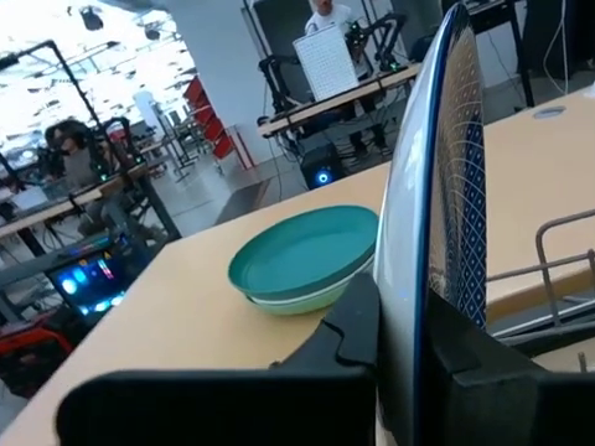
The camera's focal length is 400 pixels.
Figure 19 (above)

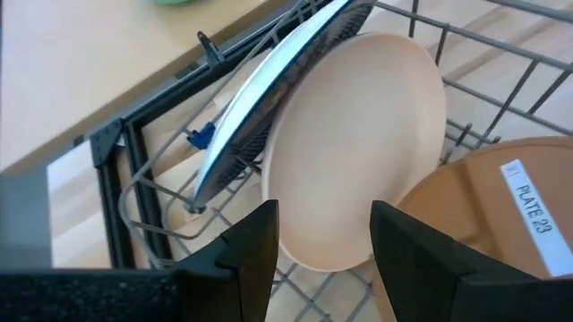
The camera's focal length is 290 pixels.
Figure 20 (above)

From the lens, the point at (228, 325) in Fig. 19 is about 2 feet away.
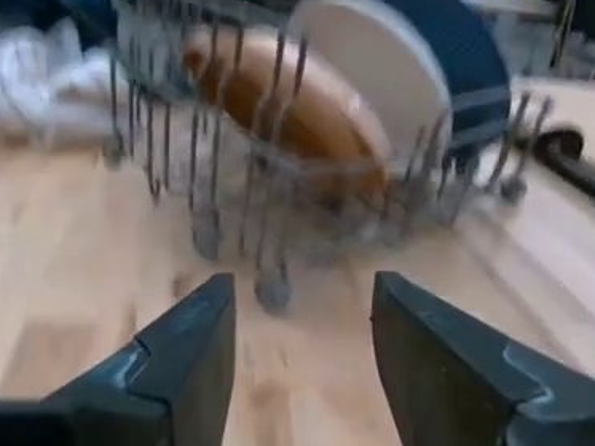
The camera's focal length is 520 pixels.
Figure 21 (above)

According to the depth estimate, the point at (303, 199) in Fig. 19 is 4 feet from the camera.
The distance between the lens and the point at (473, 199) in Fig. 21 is 2 feet.
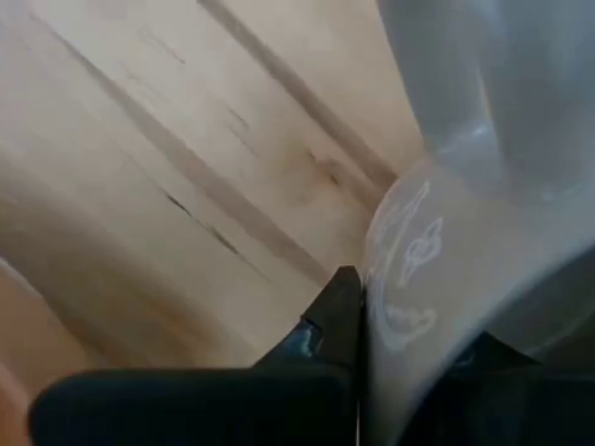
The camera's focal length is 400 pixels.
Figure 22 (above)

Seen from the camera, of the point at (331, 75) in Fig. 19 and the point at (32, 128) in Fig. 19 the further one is the point at (32, 128) in Fig. 19.
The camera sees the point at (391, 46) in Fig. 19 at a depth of 10 feet.
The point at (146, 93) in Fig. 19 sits 16 feet from the camera.
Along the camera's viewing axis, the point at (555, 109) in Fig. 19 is 3 feet out.
